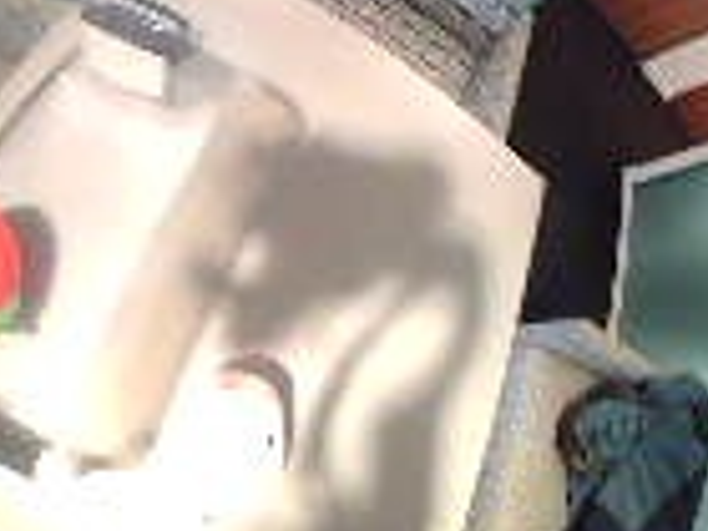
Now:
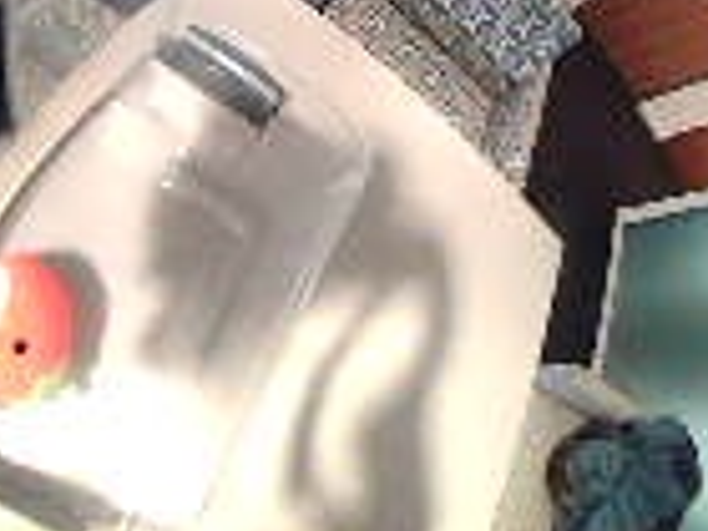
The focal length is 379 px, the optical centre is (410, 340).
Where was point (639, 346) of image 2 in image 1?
[653, 304]
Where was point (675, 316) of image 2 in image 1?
[689, 273]
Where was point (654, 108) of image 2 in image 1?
[658, 67]
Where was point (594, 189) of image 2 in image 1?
[596, 149]
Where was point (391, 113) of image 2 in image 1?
[340, 59]
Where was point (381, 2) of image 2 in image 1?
out of view
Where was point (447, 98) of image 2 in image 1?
[422, 54]
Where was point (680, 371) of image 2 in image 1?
[696, 329]
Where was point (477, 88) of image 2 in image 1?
[456, 44]
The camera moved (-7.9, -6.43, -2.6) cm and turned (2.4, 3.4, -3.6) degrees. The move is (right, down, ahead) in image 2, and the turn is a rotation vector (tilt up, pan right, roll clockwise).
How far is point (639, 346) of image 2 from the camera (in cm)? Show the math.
Same point in image 1: (653, 304)
Lens distortion: too large to triangulate
Depth by eye ≈ 220.9 cm
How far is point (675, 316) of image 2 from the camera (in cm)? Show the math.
Same point in image 1: (689, 273)
Lens distortion: too large to triangulate
Depth by eye ≈ 208.2 cm
